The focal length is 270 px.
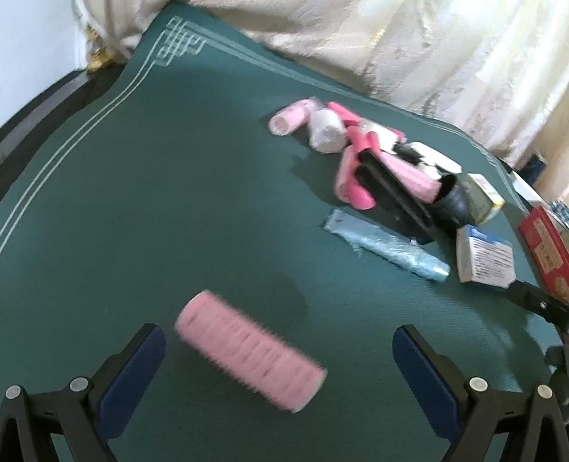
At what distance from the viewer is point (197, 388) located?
11.7 cm

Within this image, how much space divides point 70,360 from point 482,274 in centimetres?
31.4

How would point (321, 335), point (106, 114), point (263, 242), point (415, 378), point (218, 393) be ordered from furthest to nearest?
point (106, 114) > point (263, 242) > point (321, 335) > point (218, 393) > point (415, 378)

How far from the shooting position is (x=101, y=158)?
7.98 inches

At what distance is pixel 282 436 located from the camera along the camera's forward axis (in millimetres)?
110

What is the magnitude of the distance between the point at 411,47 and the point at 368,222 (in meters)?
0.37

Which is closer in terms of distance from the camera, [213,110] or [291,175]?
[291,175]

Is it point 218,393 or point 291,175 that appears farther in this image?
point 291,175

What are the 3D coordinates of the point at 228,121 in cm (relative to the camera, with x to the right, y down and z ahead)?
(-6.1, -12.2, 28.3)

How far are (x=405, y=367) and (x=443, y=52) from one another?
0.53m

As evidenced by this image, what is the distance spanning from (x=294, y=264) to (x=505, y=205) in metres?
0.45

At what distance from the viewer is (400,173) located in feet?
0.85

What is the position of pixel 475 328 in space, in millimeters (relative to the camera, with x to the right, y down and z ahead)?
(165, 81, 181)

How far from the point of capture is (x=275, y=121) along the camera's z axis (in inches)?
10.81

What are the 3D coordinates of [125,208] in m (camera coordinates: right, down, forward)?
(-0.116, -0.018, 0.175)

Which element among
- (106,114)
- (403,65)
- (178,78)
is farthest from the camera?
(403,65)

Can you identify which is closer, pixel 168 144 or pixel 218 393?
pixel 218 393

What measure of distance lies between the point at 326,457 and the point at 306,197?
190 millimetres

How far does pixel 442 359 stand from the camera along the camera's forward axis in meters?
0.08

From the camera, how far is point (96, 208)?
16.8 cm

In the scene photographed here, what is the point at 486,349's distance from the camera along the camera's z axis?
16.9 centimetres

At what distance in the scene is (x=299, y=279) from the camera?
0.569 feet

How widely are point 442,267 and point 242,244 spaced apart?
15.6cm
